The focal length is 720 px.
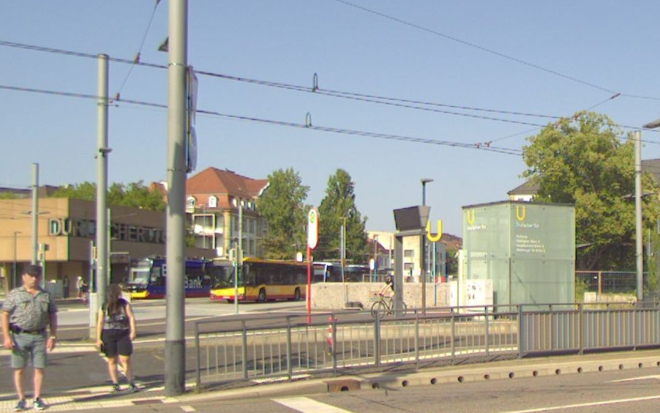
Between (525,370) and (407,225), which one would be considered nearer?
(525,370)

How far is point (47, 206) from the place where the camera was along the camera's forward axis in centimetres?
6031

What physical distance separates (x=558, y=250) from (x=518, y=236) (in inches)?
85.5

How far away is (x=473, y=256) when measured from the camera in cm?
2717

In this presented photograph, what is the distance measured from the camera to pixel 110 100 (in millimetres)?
20659

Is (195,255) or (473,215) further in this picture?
(195,255)

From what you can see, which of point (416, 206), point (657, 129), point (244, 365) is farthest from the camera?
point (416, 206)

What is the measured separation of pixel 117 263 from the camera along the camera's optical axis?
68012 millimetres

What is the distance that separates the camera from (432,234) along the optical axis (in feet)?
121

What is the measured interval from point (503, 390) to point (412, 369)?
7.02ft

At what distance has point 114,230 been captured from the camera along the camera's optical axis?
65.3 metres

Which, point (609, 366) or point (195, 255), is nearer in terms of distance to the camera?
point (609, 366)

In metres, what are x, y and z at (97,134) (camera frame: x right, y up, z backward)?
(-5.96, 1.76, -20.46)

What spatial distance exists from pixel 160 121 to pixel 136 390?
3.56m

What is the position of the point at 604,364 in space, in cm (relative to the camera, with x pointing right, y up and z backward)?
(492, -272, -1225)

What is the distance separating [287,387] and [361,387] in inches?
41.6

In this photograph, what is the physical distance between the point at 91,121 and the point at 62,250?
41798 mm

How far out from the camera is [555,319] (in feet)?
42.0

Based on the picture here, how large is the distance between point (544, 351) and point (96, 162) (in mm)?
13112

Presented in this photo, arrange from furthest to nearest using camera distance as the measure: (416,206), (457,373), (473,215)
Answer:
(473,215) > (416,206) > (457,373)

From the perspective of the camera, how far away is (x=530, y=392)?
9.01 metres

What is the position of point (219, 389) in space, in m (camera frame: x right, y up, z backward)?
(-1.45, -2.38, -9.89)

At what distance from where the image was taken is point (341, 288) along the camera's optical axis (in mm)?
38287
